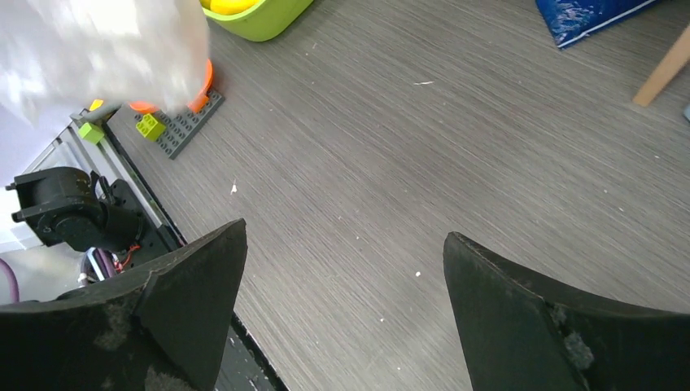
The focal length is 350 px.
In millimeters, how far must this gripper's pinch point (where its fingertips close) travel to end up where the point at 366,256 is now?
262

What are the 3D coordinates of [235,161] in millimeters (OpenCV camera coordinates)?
(-162, -51, 510)

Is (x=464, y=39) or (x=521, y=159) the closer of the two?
(x=521, y=159)

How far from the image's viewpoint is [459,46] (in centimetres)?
45.3

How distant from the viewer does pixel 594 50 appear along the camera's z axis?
15.55 inches

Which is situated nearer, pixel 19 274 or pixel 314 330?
pixel 314 330

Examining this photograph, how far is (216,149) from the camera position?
529 mm

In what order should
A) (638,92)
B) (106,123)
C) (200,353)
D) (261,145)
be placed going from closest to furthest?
1. (200,353)
2. (638,92)
3. (261,145)
4. (106,123)

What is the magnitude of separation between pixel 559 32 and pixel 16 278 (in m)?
0.88

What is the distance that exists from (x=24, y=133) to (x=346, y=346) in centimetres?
68.6

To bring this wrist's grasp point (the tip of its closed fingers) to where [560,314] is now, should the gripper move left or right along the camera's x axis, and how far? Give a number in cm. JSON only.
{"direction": "right", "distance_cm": 4.4}

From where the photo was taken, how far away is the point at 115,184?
1.851ft

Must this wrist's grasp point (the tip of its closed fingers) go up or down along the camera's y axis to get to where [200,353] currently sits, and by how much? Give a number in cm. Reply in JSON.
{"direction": "down", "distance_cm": 3.0}

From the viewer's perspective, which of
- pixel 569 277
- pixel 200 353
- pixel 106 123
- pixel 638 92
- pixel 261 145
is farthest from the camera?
pixel 106 123

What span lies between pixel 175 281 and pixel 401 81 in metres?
0.43

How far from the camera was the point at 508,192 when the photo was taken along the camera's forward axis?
0.38m

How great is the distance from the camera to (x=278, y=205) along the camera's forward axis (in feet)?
1.52

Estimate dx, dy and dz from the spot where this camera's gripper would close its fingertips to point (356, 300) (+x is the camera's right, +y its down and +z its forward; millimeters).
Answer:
(14, 99, 243)

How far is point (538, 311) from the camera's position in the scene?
74 mm

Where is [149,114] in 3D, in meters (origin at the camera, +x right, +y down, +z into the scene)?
(-0.317, -0.132, 0.560)

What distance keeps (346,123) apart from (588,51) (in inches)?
11.58

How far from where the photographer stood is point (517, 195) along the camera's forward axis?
373mm

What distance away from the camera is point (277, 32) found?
1.801ft

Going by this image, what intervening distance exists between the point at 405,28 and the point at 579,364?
504 millimetres

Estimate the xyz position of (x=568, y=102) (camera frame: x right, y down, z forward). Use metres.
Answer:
(0.246, -0.105, 0.387)

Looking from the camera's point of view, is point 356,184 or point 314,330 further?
point 356,184

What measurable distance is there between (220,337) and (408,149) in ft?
1.14
